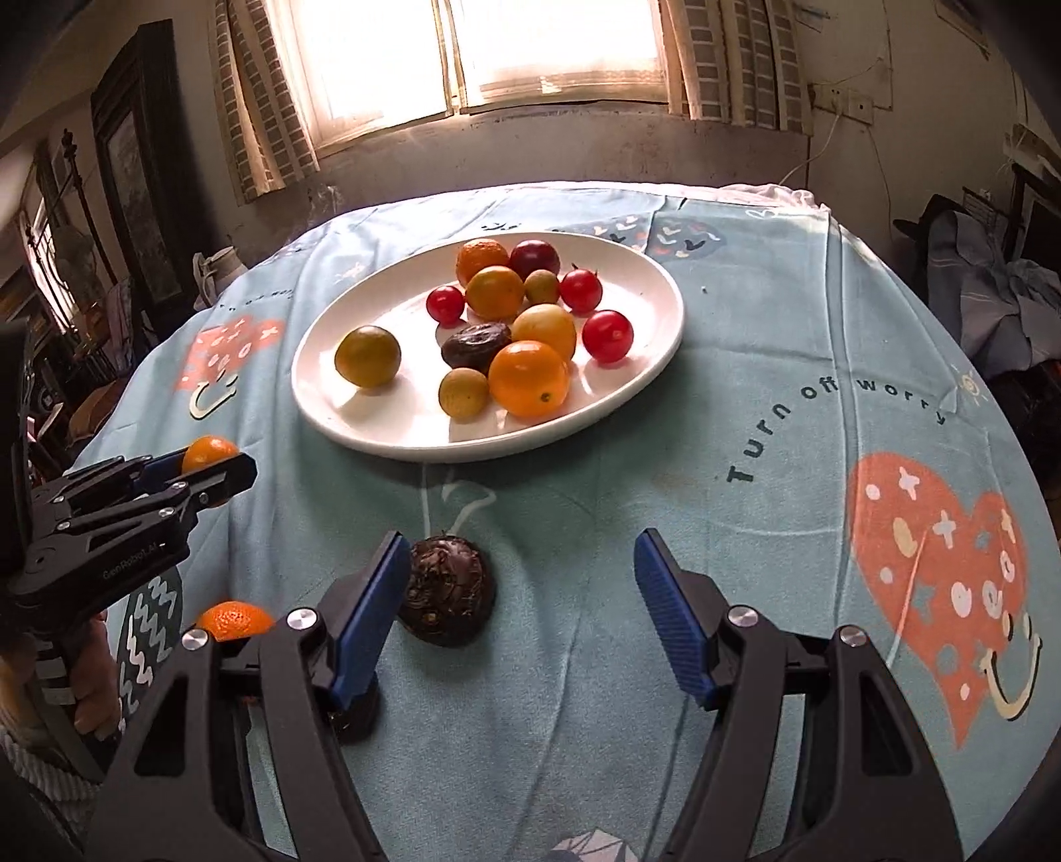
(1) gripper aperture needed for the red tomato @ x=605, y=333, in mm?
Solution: 29mm, roughly.
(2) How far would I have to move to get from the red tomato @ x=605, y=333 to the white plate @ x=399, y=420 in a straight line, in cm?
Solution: They're about 12.4cm apart.
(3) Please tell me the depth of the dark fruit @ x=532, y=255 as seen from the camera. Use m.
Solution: It's roughly 0.288m from the lens.
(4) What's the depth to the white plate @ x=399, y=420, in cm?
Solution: Roughly 22.1cm.
